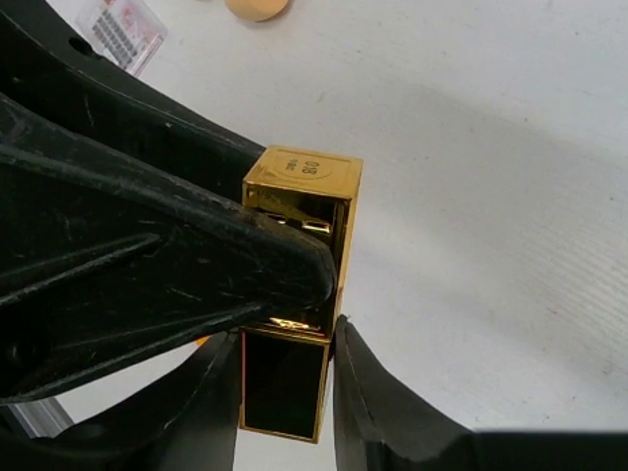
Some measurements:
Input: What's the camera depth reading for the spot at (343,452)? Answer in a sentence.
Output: The distance from the camera to the spot at (343,452) is 9.1 centimeters.
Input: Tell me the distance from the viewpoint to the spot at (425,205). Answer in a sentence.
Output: In camera coordinates, the spot at (425,205) has a depth of 33.9 centimeters.
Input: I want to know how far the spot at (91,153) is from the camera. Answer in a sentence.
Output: The estimated depth of the spot at (91,153) from the camera is 10.2 centimeters.
